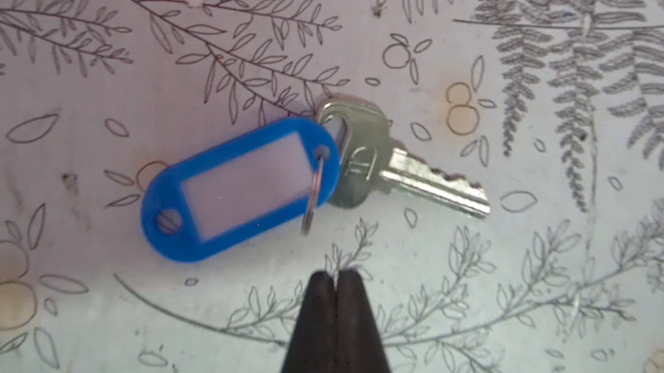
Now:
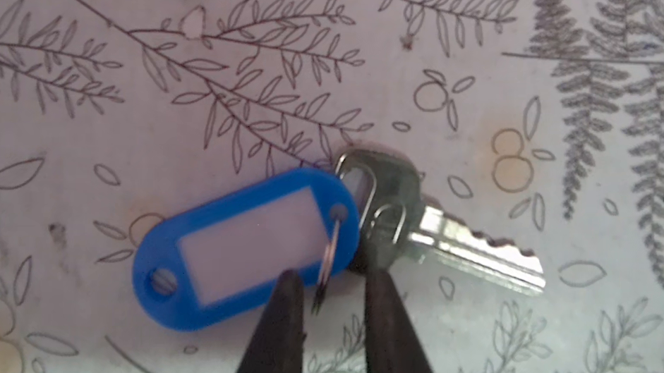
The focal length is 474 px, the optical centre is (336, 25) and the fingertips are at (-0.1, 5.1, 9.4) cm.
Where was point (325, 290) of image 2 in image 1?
[312, 218]
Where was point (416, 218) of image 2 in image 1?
[385, 158]
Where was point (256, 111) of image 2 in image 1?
[250, 70]
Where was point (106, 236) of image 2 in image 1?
[115, 183]
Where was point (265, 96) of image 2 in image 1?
[258, 57]
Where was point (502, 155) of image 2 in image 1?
[454, 104]
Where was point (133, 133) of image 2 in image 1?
[141, 90]
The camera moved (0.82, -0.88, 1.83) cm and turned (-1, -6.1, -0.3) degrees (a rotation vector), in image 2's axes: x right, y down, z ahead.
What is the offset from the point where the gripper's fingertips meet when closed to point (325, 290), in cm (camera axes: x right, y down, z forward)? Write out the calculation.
Same point in image 1: (312, 218)
Lens distortion: small
Corrected for the turn = (312, 218) rotated by (1, 6.1, 0.3) degrees = (362, 208)
Shift in y = 208 - 290 = -82 px
Pixels from centre = 208 - 25 = 183 px
Depth = (focal length × move down - pixels from centre × move ahead) / shift = (474 × (-0.88) - 183 × 1.83) / (-82) = (-417.12 - 334.89) / (-82) = -752.01 / (-82) = 9.2 cm
Right of the camera ≈ -0.2 cm
Down from the camera ≈ 4.8 cm
Offset = (right, down, depth) - fingertips = (-0.2, 4.8, 9.2) - (-0.1, 5.1, 9.4) = (-0.1, -0.3, -0.2) cm
Is that point where the fingertips would close? yes
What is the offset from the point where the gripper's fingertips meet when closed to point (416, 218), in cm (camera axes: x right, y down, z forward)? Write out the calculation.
Same point in image 1: (385, 158)
Lens distortion: small
Corrected for the turn = (385, 158) rotated by (1, 6.1, 0.3) degrees = (436, 152)
Shift in y = 152 - 218 = -66 px
Pixels from centre = 152 - 25 = 127 px
Depth = (focal length × move down - pixels from centre × move ahead) / shift = (474 × (-0.88) - 127 × 1.83) / (-66) = (-417.12 - 232.41) / (-66) = -649.53 / (-66) = 9.8 cm
Right of the camera ≈ 1.7 cm
Down from the camera ≈ 3.7 cm
Offset = (right, down, depth) - fingertips = (1.7, 3.7, 9.8) - (-0.1, 5.1, 9.4) = (1.8, -1.4, 0.4) cm
Is that point where the fingertips would close? maybe
